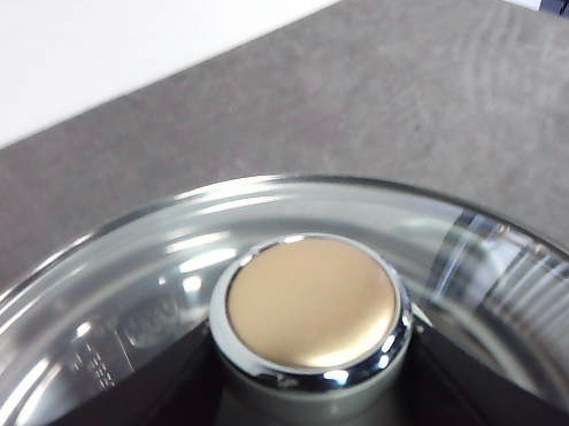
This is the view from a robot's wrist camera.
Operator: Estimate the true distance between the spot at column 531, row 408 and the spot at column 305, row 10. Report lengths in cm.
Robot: 74.2 cm
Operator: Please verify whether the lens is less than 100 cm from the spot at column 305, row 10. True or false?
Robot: true
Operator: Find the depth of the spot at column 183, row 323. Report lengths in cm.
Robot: 19.8 cm
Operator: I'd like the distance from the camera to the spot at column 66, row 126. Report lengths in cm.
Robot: 56.7 cm
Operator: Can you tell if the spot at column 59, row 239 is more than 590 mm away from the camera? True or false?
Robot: false
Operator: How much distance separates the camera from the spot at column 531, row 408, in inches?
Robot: 3.2 in
